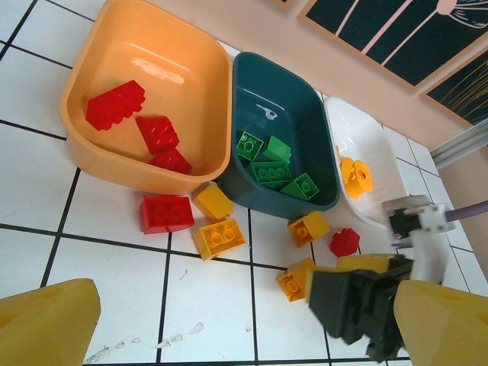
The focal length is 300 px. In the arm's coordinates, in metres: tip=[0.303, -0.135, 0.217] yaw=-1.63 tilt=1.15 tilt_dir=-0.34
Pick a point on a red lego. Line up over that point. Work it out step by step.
Red lego: at (117, 103)
Going straight down, the gripper lands at: (107, 353)
Offset right in the image ~ -0.054 m (measured parallel to the ground, though from here the point appears right of the landing spot)
Offset up in the image ~ 0.228 m
Image right, in the arm's axes = (cos(yaw), sin(yaw)) = (cos(-1.63), sin(-1.63)) = (-0.059, -0.998)
Image up, in the arm's axes = (-sin(yaw), cos(yaw)) = (0.998, -0.059)
Move = offset right * image right + offset up * image up = -0.054 * (-0.059, -0.998) + 0.228 * (0.998, -0.059) = (0.231, 0.040) m
Goal = tip + move = (0.303, -0.135) + (0.231, 0.040) = (0.534, -0.095) m
Length of the move = sqrt(0.231**2 + 0.040**2) = 0.234 m
Lined up before the move (within 0.02 m)? 0.234 >= 0.02, so no
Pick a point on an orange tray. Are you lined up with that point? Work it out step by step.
Orange tray: at (138, 42)
Going straight down, the gripper lands at: (107, 353)
Offset right in the image ~ -0.056 m (measured parallel to the ground, though from here the point appears right of the landing spot)
Offset up in the image ~ 0.363 m
Image right, in the arm's axes = (cos(yaw), sin(yaw)) = (cos(-1.63), sin(-1.63)) = (-0.059, -0.998)
Image up, in the arm's axes = (-sin(yaw), cos(yaw)) = (0.998, -0.059)
Move = offset right * image right + offset up * image up = -0.056 * (-0.059, -0.998) + 0.363 * (0.998, -0.059) = (0.366, 0.034) m
Goal = tip + move = (0.303, -0.135) + (0.366, 0.034) = (0.669, -0.101) m
Length of the move = sqrt(0.366**2 + 0.034**2) = 0.368 m
Lined up (within 0.02 m)? 0.368 >= 0.02, so no
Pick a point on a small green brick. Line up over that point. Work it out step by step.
Small green brick: at (249, 145)
Going straight down, the gripper lands at: (107, 353)
Offset right in the image ~ 0.119 m
Offset up in the image ~ 0.257 m
Image right, in the arm's axes = (cos(yaw), sin(yaw)) = (cos(-1.63), sin(-1.63)) = (-0.059, -0.998)
Image up, in the arm's axes = (-sin(yaw), cos(yaw)) = (0.998, -0.059)
Move = offset right * image right + offset up * image up = 0.119 * (-0.059, -0.998) + 0.257 * (0.998, -0.059) = (0.249, -0.134) m
Goal = tip + move = (0.303, -0.135) + (0.249, -0.134) = (0.552, -0.269) m
Length of the move = sqrt(0.249**2 + (-0.134)**2) = 0.283 m
Lined up before the move (within 0.02 m)? 0.283 >= 0.02, so no
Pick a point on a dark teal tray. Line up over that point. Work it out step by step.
Dark teal tray: at (268, 91)
Going straight down, the gripper lands at: (107, 353)
Offset right in the image ~ 0.152 m
Offset up in the image ~ 0.387 m
Image right, in the arm's axes = (cos(yaw), sin(yaw)) = (cos(-1.63), sin(-1.63)) = (-0.059, -0.998)
Image up, in the arm's axes = (-sin(yaw), cos(yaw)) = (0.998, -0.059)
Move = offset right * image right + offset up * image up = 0.152 * (-0.059, -0.998) + 0.387 * (0.998, -0.059) = (0.377, -0.175) m
Goal = tip + move = (0.303, -0.135) + (0.377, -0.175) = (0.680, -0.310) m
Length of the move = sqrt(0.377**2 + (-0.175)**2) = 0.416 m
Lined up before the move (within 0.02 m)? 0.416 >= 0.02, so no
